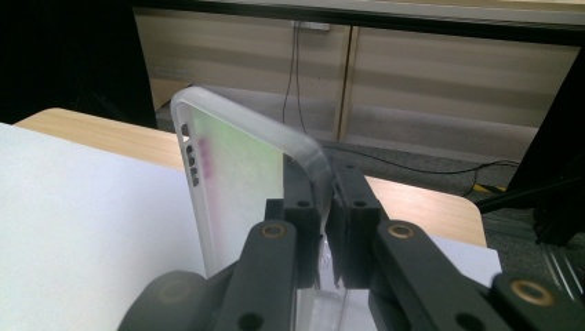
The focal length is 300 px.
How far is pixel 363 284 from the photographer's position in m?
0.078

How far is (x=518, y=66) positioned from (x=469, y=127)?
0.514 m

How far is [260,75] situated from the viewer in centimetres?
147.6

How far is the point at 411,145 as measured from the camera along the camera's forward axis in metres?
1.675

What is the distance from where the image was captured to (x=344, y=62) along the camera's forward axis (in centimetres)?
134.7

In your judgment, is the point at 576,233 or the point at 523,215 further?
the point at 523,215

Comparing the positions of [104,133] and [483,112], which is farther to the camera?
[483,112]

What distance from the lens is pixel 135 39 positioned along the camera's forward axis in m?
1.187

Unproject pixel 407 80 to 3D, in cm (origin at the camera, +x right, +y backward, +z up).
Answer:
(51.8, -132.8, 38.0)

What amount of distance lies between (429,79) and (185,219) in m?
1.277

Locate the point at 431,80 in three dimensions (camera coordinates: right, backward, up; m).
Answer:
(0.610, -1.301, 0.373)

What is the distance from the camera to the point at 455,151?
1645 mm

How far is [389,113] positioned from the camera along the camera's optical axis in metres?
1.717

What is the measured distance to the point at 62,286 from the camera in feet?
0.928

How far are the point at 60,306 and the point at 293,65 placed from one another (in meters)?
1.300

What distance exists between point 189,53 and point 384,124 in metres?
1.115

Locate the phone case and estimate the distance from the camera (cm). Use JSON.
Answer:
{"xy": [233, 179], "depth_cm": 15.0}

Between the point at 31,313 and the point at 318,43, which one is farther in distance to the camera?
the point at 318,43
